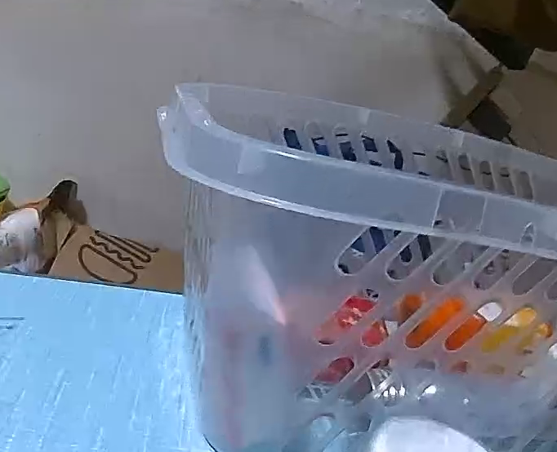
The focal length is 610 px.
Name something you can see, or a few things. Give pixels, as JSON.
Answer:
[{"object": "clear slotted basket", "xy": [463, 200]}]

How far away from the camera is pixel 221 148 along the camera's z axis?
0.556ft

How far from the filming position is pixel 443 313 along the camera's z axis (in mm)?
194

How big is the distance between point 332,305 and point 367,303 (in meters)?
0.011

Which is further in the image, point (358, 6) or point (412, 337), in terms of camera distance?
point (358, 6)

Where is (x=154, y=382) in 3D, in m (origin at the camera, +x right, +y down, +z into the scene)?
(-0.057, 0.070, 0.268)

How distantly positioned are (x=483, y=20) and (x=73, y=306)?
63.3 centimetres

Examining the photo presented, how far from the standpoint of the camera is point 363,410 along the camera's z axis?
209mm

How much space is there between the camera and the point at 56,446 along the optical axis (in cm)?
21.3

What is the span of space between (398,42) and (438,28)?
0.226ft

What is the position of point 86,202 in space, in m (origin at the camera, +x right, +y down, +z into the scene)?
(-0.325, -0.050, 1.007)

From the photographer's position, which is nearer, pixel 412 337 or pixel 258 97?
pixel 412 337

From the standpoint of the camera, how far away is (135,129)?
973 millimetres

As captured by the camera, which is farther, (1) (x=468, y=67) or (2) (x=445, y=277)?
(1) (x=468, y=67)

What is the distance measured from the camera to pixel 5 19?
913 mm

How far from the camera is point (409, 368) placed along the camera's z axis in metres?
0.203

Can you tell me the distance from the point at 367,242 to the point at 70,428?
141mm

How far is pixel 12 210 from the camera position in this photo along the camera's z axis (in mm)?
975
